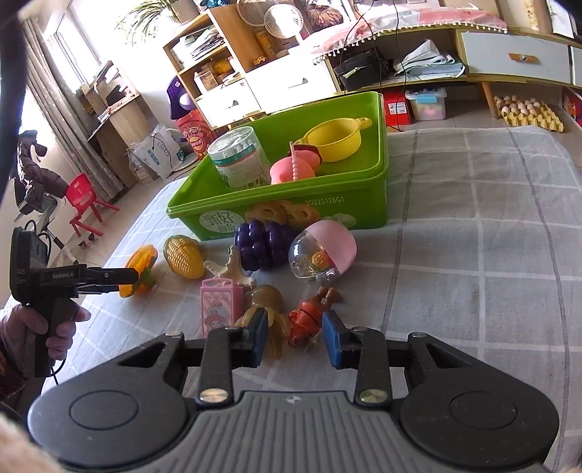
Query: Check which of the point at (305, 99) and the point at (499, 159) is farther from the camera. Tell me briefly.
Result: My answer is the point at (305, 99).
Query: I need to know which of the point at (212, 138) and the point at (227, 255) is farther from the camera. Tell me briefly.
Result: The point at (212, 138) is further.
Query: Could you estimate how far the point at (398, 211) is from the camera? In centimeters, please. Tell me briefly.
Result: That's 24.9 centimetres.
Query: What's the z-distance of the point at (518, 196) from the camera? In centimeters, please. Tell me briefly.
Result: Around 19.4 centimetres.
